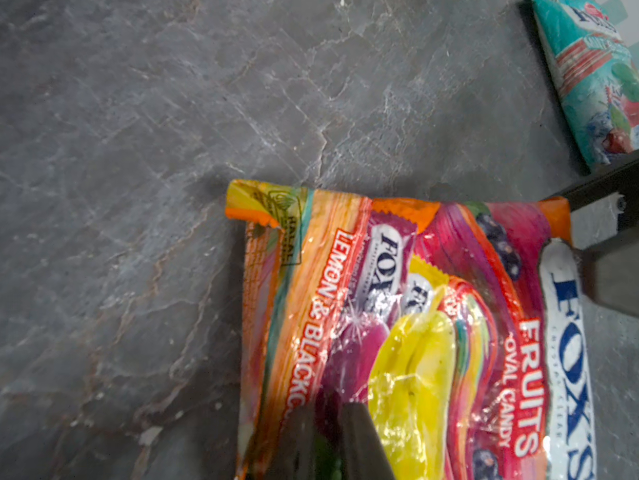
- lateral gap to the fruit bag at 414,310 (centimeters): right 3
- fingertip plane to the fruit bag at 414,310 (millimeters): 17
